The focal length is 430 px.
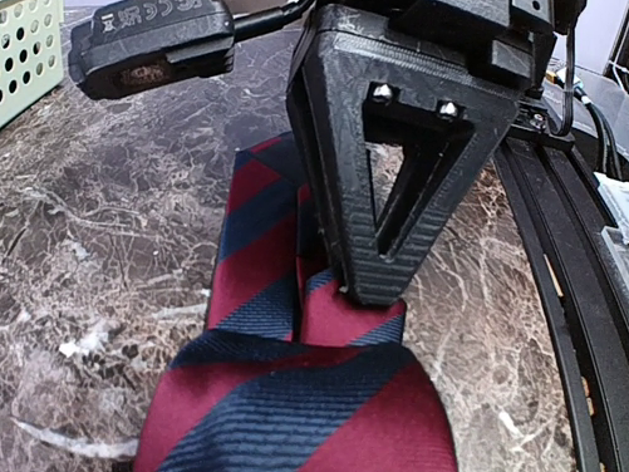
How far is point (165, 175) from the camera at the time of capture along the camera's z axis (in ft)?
0.66

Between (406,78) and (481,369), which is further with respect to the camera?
(481,369)

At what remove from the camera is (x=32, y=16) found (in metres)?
0.21

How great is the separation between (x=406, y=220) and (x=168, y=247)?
9.3 cm

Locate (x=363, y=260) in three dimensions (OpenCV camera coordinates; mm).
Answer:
(15, 7, 130)

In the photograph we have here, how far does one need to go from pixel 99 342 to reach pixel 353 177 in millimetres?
98

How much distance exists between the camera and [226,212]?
0.18 metres

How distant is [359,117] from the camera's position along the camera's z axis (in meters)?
0.12

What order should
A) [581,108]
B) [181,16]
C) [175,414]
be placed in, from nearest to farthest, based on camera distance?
[175,414] < [181,16] < [581,108]

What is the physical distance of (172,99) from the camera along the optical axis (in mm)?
263

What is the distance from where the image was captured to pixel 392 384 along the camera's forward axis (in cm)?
6.3

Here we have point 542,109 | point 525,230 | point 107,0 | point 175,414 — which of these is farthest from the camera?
point 107,0

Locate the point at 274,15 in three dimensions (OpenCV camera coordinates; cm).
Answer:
(-1.3, -7.3, 12.9)

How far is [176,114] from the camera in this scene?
246 millimetres

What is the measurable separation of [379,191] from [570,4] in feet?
0.73

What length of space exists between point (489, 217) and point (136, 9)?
182 mm

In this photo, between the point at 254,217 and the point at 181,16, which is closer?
the point at 181,16

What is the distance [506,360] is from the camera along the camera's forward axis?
0.472 feet

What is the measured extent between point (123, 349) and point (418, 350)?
0.10 metres

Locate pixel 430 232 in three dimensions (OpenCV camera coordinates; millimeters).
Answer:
(36, -1, 133)

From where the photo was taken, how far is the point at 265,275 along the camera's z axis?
0.508 feet

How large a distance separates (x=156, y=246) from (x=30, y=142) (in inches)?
4.99
